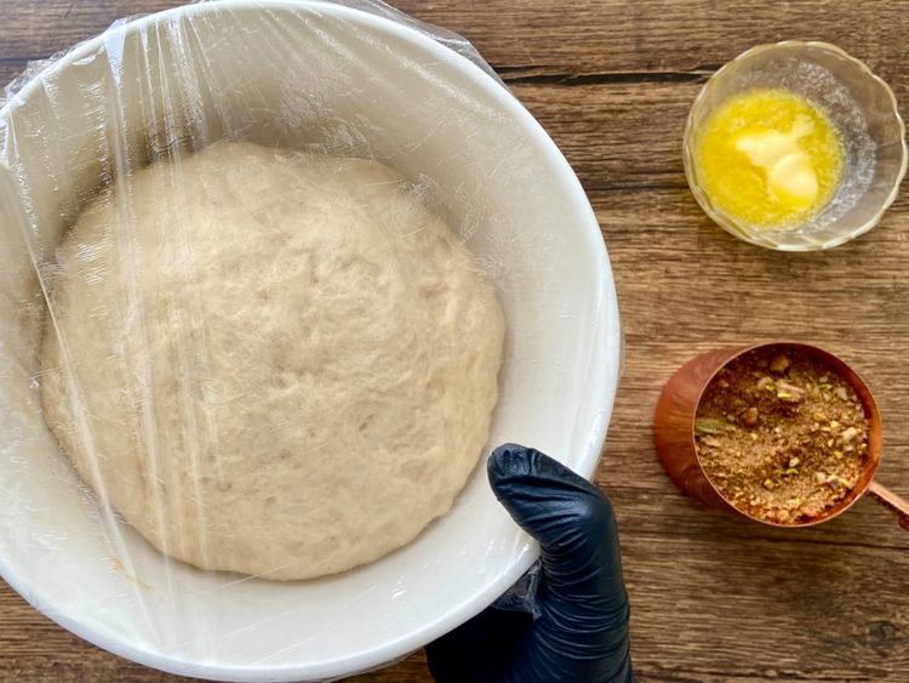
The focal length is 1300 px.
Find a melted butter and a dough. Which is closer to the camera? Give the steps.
Melted butter: pixel (770, 158), depth ≈ 57.8 cm
Dough: pixel (270, 360), depth ≈ 48.4 cm
Comparison: 48.4 < 57.8
Closer: dough
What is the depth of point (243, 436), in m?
0.486
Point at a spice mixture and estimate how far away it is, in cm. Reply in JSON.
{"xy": [781, 434], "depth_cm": 55.6}
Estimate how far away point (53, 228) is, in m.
0.498
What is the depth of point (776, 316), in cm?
57.9
